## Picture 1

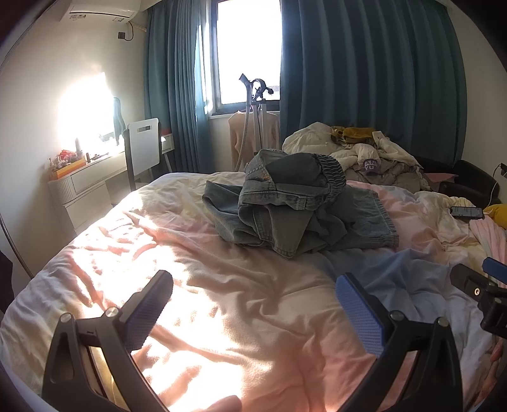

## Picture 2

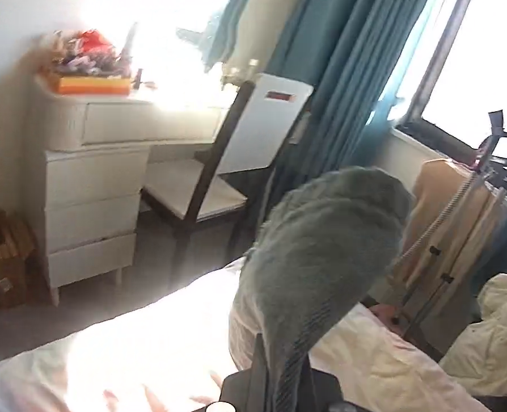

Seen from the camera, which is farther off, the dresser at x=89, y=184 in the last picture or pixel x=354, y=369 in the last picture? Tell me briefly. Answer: The dresser at x=89, y=184 in the last picture is farther.
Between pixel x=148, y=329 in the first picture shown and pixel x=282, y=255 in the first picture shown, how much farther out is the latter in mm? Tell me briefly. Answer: 245 millimetres, approximately.
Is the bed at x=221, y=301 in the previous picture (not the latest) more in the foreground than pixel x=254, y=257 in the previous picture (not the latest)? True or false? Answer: true
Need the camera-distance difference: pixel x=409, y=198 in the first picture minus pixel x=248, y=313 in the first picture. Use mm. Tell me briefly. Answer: The gap is 212 millimetres.
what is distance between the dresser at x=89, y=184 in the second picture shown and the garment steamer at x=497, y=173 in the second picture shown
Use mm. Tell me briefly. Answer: It's about 1299 millimetres.
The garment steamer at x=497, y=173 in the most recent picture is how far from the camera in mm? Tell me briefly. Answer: The garment steamer at x=497, y=173 in the most recent picture sits about 966 millimetres away.
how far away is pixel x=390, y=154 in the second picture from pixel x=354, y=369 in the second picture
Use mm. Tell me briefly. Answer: Just about 1239 millimetres.
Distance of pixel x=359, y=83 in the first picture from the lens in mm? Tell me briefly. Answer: Estimated at 1022 millimetres.
